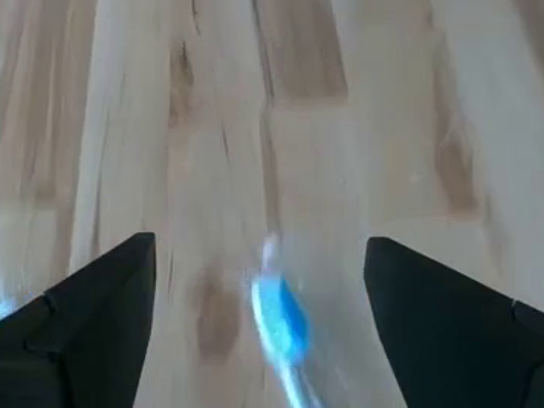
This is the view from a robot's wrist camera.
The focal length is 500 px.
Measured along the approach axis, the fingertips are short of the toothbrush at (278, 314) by 69mm.
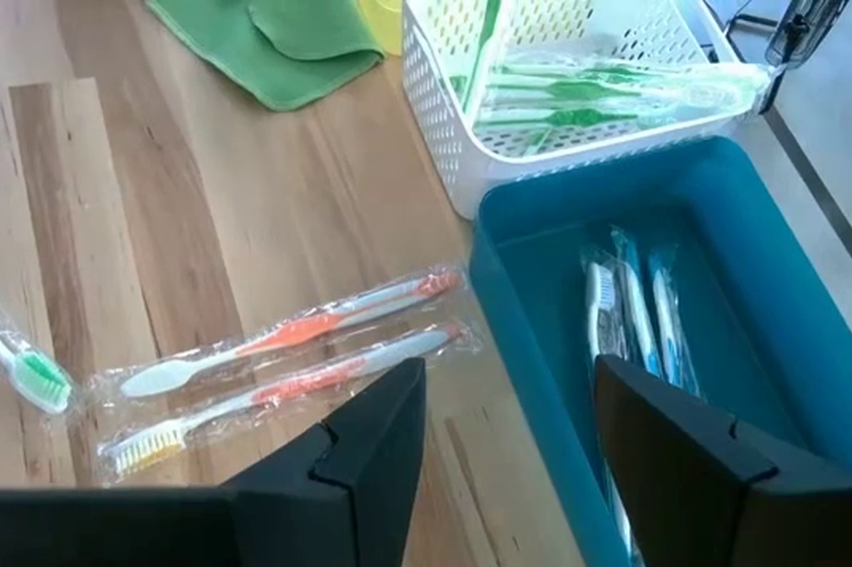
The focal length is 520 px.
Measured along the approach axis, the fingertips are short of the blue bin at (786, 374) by 196mm.
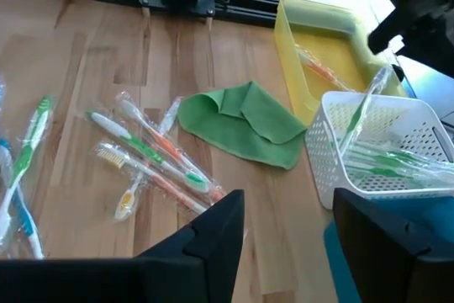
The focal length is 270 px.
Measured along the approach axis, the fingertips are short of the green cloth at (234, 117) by 297mm.
